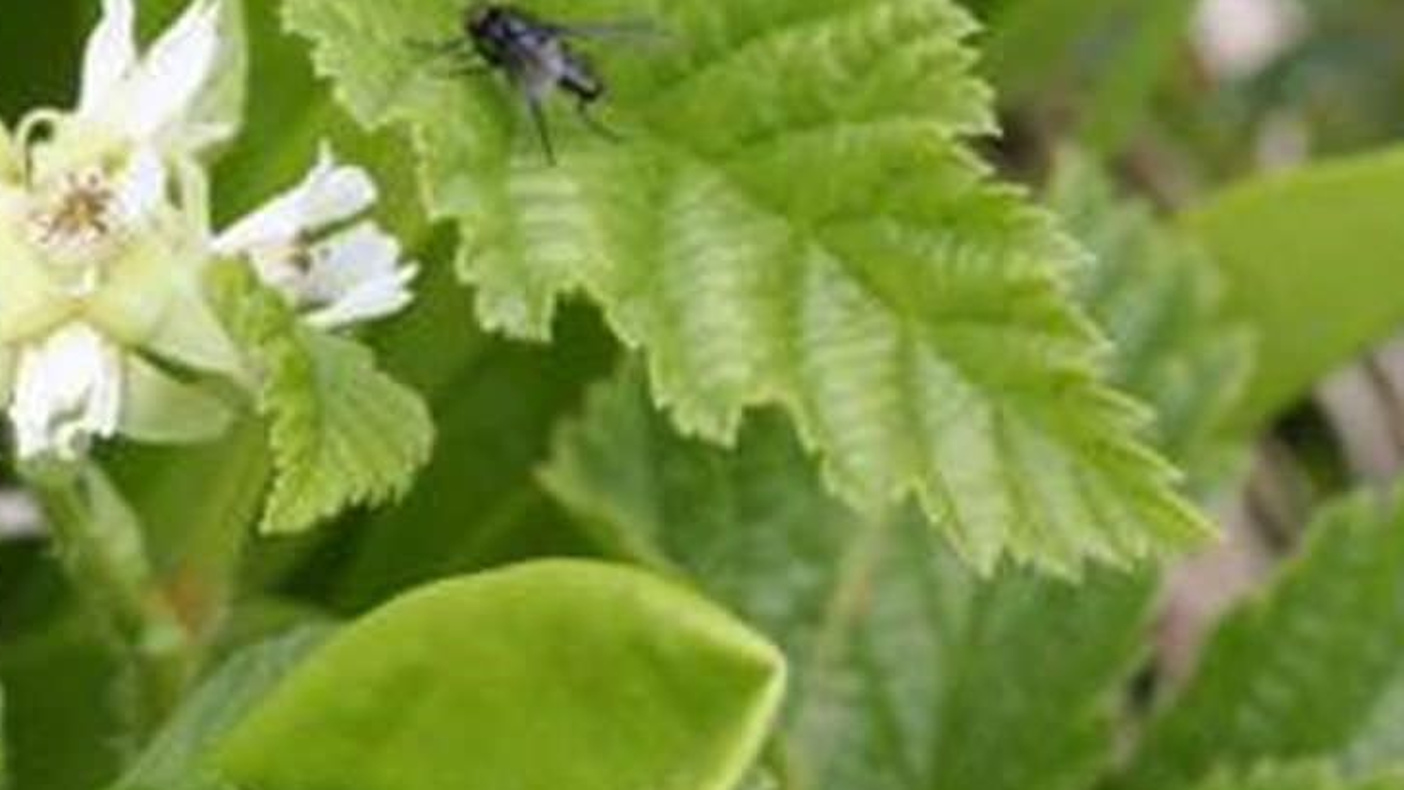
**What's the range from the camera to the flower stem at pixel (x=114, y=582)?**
As far as I can tell, the flower stem at pixel (x=114, y=582) is 34.3 cm from the camera.

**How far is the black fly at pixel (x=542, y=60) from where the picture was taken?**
The black fly at pixel (x=542, y=60) lies at roughly 32.5 cm from the camera.

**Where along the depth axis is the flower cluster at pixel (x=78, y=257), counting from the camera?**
The range from the camera to the flower cluster at pixel (x=78, y=257) is 31.9 cm.

